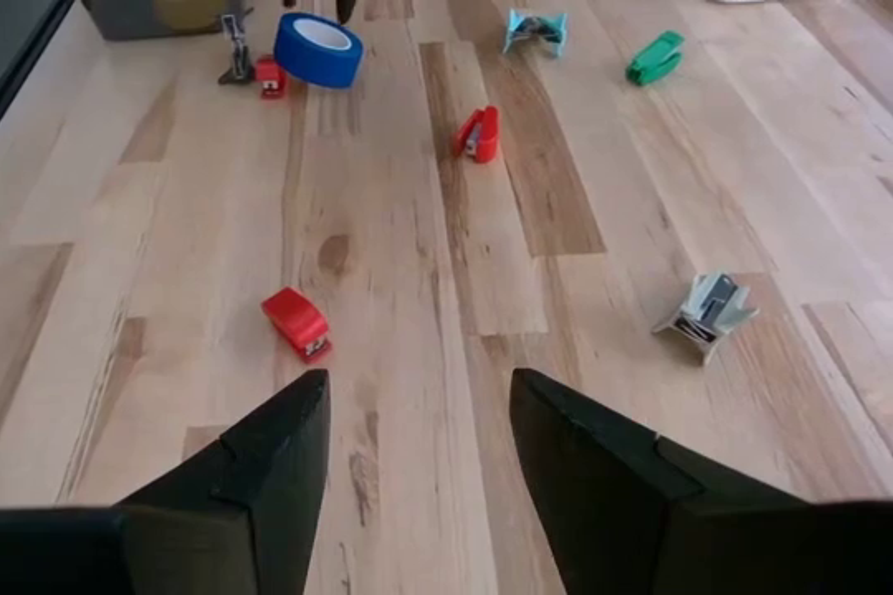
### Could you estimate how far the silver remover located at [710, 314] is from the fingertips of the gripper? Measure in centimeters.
19.9 centimeters

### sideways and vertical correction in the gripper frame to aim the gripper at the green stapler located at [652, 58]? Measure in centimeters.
right by 18.5 centimeters / up by 8.2 centimeters

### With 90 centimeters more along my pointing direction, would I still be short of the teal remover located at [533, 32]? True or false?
false

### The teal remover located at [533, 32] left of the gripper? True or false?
false

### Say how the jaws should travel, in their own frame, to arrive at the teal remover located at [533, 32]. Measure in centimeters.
right by 11.0 centimeters / up by 10.3 centimeters / forward by 36.5 centimeters

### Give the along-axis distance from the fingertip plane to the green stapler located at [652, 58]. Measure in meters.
0.321 meters

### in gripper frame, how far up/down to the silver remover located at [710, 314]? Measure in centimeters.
down by 3.9 centimeters

